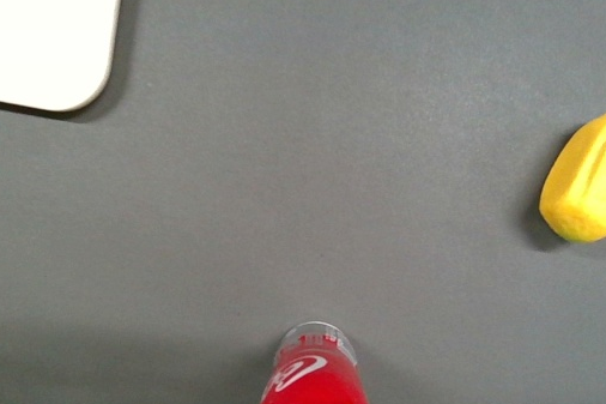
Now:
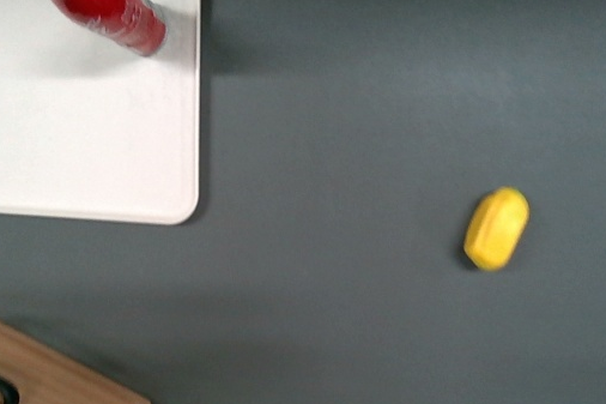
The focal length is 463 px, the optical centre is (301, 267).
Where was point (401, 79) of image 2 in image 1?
out of view
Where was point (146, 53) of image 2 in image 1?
out of view
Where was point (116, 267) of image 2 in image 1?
out of view
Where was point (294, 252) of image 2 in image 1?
[256, 186]
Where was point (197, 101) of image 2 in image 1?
out of view
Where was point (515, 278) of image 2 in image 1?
out of view
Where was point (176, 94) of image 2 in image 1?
out of view
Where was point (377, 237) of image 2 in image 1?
[398, 178]
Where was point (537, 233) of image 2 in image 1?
out of view
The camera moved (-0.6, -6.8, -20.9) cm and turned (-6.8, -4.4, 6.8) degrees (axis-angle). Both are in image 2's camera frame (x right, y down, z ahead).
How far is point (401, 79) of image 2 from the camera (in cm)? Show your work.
Same point in image 1: out of view, so can't triangulate
Depth: about 45.5 cm
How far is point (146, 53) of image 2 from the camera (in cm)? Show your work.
Same point in image 1: out of view, so can't triangulate
Depth: about 45.6 cm
